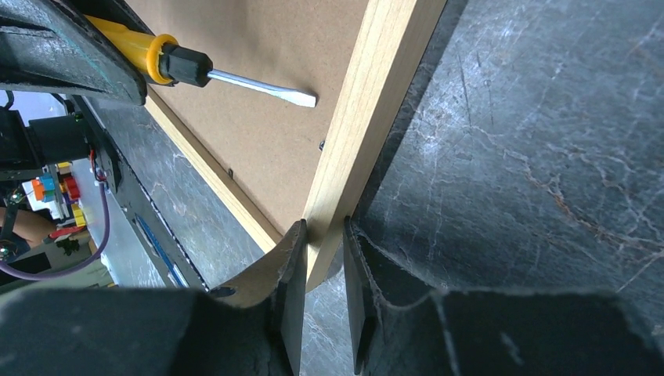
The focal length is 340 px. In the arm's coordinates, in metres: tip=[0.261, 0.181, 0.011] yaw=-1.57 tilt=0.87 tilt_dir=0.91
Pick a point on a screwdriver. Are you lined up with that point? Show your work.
Screwdriver: at (171, 63)
Where the gripper would land if lowered straight down: (326, 227)
Offset right in the image ≈ -0.052 m
Offset up in the image ≈ 0.068 m
Image right, in the arm's axes = (cos(yaw), sin(yaw)) = (cos(-1.57), sin(-1.57)) = (0.001, -1.000)
Image up, in the arm's axes = (-sin(yaw), cos(yaw)) = (1.000, 0.001)
Move = offset right × image right + offset up × image up = -0.052 × (0.001, -1.000) + 0.068 × (1.000, 0.001) = (0.068, 0.052) m
Target = tip + move = (0.261, 0.181) + (0.068, 0.052) = (0.329, 0.233) m
Length of the move = √(0.068² + 0.052²) = 0.086 m
Lined up (within 0.02 m)? 0.086 ≥ 0.02, so no
